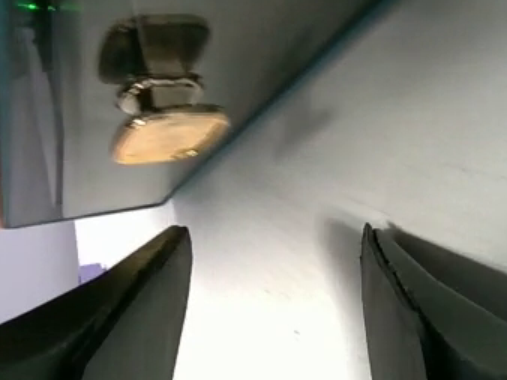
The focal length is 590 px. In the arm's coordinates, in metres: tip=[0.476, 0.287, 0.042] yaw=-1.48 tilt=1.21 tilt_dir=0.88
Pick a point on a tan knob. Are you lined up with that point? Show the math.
Tan knob: at (168, 131)
Where the gripper would land if it went straight down: (353, 232)
Error right in the image ≈ -0.019 m
Error up in the image ≈ 0.027 m
Image right, in the arm's axes = (cos(yaw), sin(yaw)) = (cos(-1.48), sin(-1.48)) = (0.091, -0.996)
Image up, in the arm's axes = (-sin(yaw), cos(yaw)) = (0.996, 0.091)
Move = error right × image right + error up × image up = -0.019 × (0.091, -0.996) + 0.027 × (0.996, 0.091) = (0.025, 0.021) m
New position = tip + move = (0.476, 0.287) + (0.025, 0.021) = (0.501, 0.308) m
Distance to move = √(0.025² + 0.021²) = 0.033 m
Lined up (within 0.02 m)? 0.033 ≥ 0.02, so no
